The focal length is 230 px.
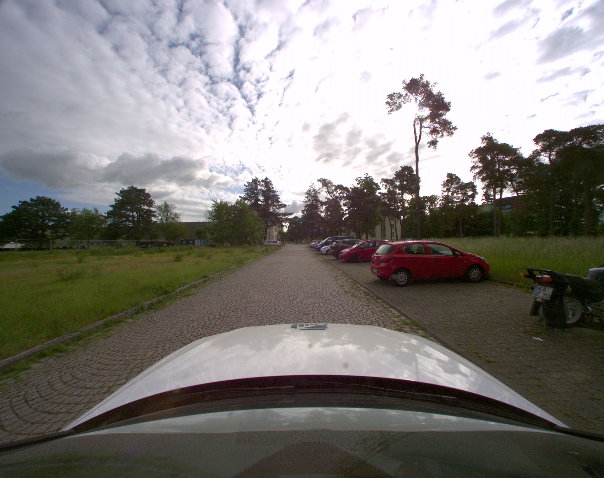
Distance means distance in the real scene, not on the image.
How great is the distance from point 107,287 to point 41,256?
79.1 feet

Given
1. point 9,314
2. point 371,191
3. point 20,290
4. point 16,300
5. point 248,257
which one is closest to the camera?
point 9,314

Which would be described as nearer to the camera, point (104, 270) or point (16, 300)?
point (16, 300)

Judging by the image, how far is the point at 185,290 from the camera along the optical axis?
7667mm

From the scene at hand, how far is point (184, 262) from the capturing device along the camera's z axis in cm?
1691

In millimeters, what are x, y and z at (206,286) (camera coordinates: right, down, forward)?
(-3575, 1744, 8120)

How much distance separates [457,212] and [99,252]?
85712mm

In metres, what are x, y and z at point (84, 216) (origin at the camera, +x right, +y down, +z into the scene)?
(-68.75, -6.43, 70.07)

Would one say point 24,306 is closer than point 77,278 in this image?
Yes

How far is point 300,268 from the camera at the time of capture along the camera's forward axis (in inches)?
474

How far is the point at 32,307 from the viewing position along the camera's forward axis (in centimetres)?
526

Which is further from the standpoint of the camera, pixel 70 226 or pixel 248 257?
pixel 70 226

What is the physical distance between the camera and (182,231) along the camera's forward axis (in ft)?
243

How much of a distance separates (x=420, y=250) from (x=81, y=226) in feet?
309

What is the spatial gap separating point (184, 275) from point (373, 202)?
56.9 m

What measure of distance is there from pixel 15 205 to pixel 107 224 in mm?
24868

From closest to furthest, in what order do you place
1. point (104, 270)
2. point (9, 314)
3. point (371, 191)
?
point (9, 314), point (104, 270), point (371, 191)

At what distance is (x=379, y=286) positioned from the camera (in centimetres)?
761

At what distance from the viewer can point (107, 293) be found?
685 cm

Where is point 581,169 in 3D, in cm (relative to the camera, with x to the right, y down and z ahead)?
(4747, -1166, 3896)

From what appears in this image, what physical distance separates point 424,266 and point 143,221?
79.4 metres

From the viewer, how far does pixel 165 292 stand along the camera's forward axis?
6783mm

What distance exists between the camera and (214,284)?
8.40 m
